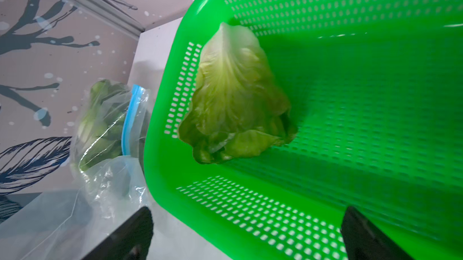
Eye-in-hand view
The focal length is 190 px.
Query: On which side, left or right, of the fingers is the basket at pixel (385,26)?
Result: right
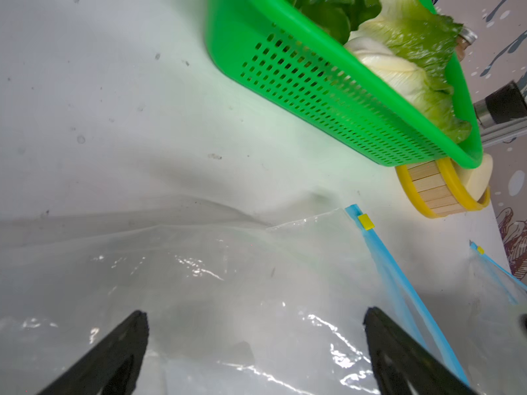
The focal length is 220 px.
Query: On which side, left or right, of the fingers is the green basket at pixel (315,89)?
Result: right
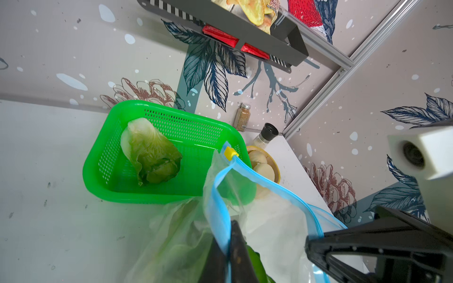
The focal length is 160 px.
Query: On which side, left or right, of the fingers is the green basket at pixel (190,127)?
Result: left
